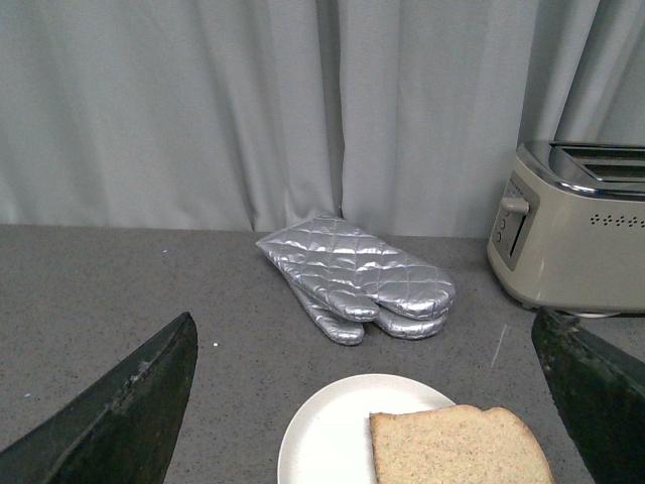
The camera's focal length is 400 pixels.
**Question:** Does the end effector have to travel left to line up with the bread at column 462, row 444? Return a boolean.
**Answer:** False

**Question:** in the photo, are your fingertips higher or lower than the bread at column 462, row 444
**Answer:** Higher

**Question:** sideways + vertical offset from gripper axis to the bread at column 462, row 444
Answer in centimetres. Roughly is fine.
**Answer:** 11 right; 26 down

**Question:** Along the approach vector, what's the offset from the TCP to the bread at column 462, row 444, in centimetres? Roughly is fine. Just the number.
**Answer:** 14

